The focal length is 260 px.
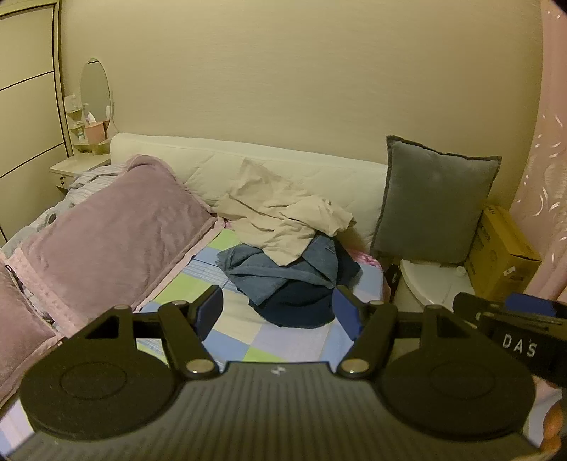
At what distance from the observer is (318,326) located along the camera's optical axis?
2.168 ft

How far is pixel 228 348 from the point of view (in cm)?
58.4

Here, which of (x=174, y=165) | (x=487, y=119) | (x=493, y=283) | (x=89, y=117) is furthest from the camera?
(x=89, y=117)

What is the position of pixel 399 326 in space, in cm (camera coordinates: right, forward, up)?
(4.4, 8.8, -3.7)

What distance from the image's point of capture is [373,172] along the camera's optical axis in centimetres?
85.5

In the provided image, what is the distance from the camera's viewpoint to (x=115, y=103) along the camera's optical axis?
121.3 centimetres

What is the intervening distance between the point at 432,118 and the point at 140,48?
1395 mm

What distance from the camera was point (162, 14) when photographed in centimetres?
86.2

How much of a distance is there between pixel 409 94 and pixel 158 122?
1.17 m

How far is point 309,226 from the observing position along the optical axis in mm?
726

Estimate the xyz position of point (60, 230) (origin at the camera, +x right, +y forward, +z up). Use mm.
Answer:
(-684, 607, -7)

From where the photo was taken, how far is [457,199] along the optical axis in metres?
0.70

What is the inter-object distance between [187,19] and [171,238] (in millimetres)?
969

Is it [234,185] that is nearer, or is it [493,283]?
[493,283]

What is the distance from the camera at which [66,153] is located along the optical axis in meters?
1.50

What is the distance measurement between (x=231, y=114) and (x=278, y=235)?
0.63 m

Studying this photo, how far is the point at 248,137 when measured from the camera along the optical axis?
1.08 meters

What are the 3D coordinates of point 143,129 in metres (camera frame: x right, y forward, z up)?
(-0.759, 1.243, 0.544)

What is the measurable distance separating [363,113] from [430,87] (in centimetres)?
28.2

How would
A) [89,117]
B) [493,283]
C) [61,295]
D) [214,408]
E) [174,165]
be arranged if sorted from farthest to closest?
[89,117] > [174,165] > [493,283] > [61,295] > [214,408]

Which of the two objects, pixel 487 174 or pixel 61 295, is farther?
pixel 487 174

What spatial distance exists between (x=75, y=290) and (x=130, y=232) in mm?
267

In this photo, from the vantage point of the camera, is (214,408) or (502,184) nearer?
(214,408)
